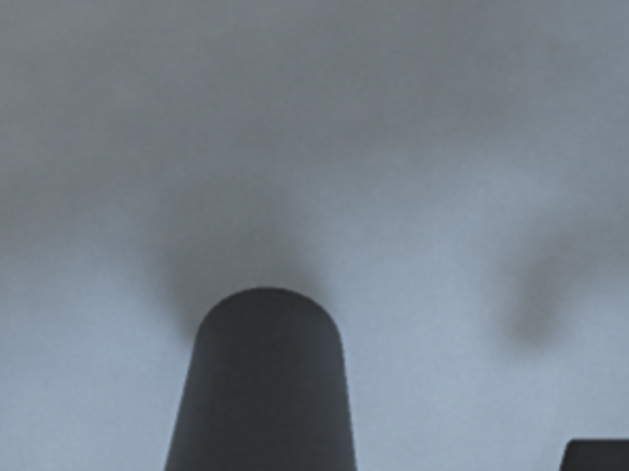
Query: Say the depth of the bowl at pixel [205, 135]. Use a full sentence.
Result: In this image, the depth of the bowl at pixel [205, 135] is roughly 97 millimeters.
Query: the cylinder at pixel [261, 469] vs pixel [343, 223], which is further away
Use a full sentence.
Result: Between the cylinder at pixel [261, 469] and pixel [343, 223], the object deeper in the scene is pixel [343, 223].
Query: What depth does the camera see pixel [276, 169] at? Use a full sentence.
Result: The z-distance from the camera to pixel [276, 169] is 108 millimeters.
Query: Which of pixel [478, 415] and pixel [196, 217] is at the front, depth-wise? Use a full sentence.
Result: Between pixel [478, 415] and pixel [196, 217], the lens is nearest to pixel [196, 217].
Query: What's the depth of pixel [32, 219] in this frame? Use a full sentence.
Result: The distance from the camera to pixel [32, 219] is 95 millimeters.
